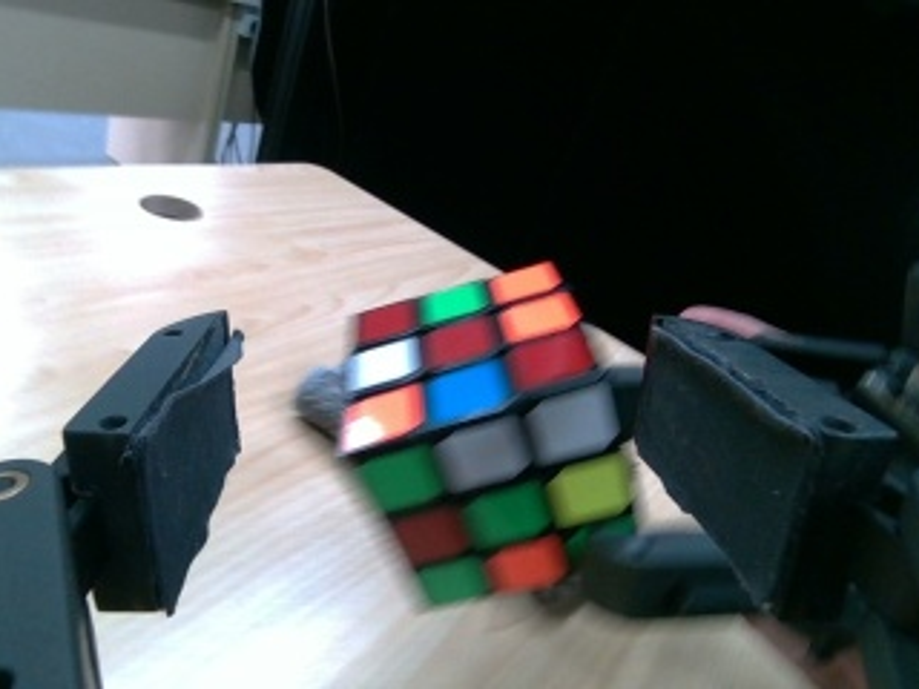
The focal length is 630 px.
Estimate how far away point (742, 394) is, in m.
0.08
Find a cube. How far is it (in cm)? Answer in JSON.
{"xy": [478, 432], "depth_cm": 13.8}
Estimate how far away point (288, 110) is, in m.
1.54
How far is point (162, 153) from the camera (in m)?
1.92
